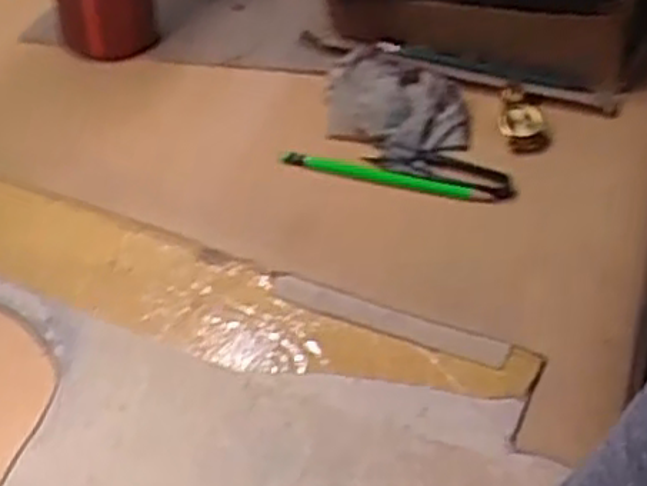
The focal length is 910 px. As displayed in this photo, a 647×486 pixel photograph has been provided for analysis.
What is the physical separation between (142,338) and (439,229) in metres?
0.187

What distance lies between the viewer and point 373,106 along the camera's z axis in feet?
2.039

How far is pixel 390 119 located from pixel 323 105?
7.1 centimetres

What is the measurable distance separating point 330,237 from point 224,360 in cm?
10.0

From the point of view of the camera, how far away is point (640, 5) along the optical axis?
62.7 cm

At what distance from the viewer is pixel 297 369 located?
0.481m

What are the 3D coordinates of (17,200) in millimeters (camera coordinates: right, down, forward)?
(-189, -26, 567)

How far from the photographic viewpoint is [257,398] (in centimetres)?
46.5

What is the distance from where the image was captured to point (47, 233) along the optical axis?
0.551 metres

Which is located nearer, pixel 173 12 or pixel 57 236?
pixel 57 236

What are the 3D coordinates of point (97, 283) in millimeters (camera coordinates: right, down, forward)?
(-129, 23, 523)

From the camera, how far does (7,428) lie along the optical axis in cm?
45.1

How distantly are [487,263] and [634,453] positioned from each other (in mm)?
291

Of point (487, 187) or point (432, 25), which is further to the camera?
point (432, 25)

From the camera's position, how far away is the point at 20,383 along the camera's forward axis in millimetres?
471

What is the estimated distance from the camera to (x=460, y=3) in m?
0.632

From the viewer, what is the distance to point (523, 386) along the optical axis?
464 millimetres

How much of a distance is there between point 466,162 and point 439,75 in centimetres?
8.8

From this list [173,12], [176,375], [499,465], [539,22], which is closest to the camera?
[499,465]

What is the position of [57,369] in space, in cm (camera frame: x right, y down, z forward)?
(-13.8, 6.6, 47.7)

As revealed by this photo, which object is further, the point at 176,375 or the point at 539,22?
the point at 539,22

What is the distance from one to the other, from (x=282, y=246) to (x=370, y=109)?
0.133 m

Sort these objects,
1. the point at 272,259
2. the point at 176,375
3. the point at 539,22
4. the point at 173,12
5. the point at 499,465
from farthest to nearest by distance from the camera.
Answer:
1. the point at 173,12
2. the point at 539,22
3. the point at 272,259
4. the point at 176,375
5. the point at 499,465
